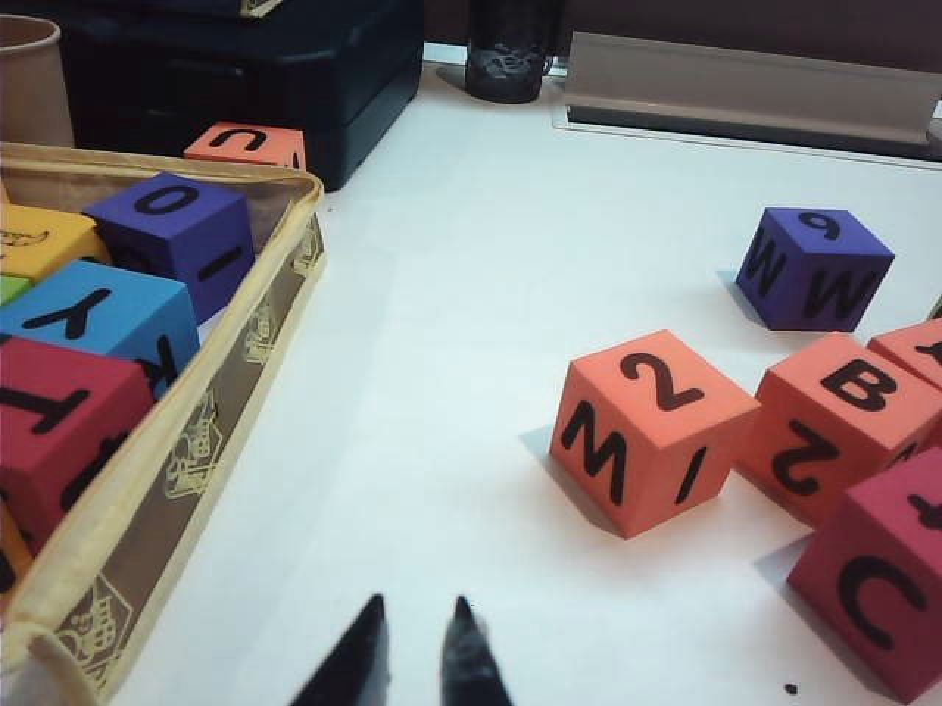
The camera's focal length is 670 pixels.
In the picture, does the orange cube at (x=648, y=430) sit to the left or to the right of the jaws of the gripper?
right

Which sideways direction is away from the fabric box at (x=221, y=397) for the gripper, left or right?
right

